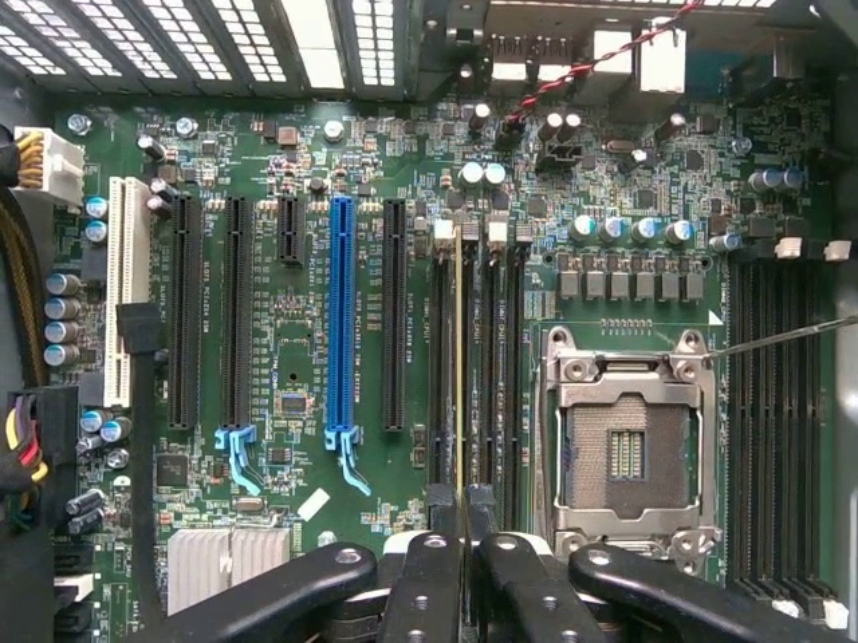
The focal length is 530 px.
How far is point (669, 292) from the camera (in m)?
0.212
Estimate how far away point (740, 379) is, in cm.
21.6
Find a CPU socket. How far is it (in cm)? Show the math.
Pixel: (636, 429)
Endpoints: (555, 453), (714, 447)
Span in pixels = √((714 - 555)² + (453 - 447)²) = 159 px
True span ≈ 6.8 cm
Distance from the camera = focal length × true span / span in pixels = 530 × 6.8 / 159 = 22.7 cm
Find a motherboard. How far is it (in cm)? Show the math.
Pixel: (412, 308)
Endpoints: (52, 371), (829, 362)
Span in pixels = √((829 - 52)² + (371 - 362)²) = 777 px
True span ≈ 32.0 cm
Distance from the camera = focal length × true span / span in pixels = 530 × 32.0 / 777 = 21.8 cm
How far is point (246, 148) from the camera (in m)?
0.212
